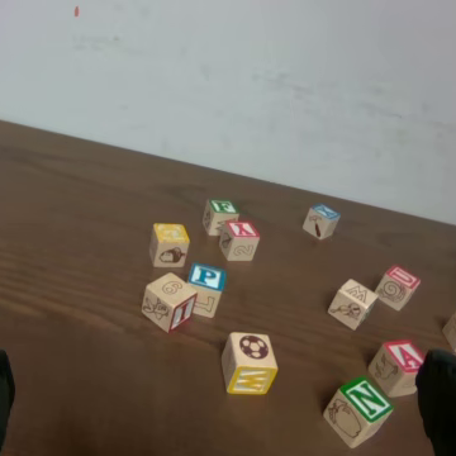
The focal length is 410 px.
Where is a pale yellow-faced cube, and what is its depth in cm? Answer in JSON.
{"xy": [351, 305], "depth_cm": 36.9}
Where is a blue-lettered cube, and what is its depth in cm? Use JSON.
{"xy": [207, 278], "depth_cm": 34.3}
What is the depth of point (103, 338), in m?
0.303
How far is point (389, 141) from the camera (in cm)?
58.9
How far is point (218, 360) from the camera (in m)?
0.311
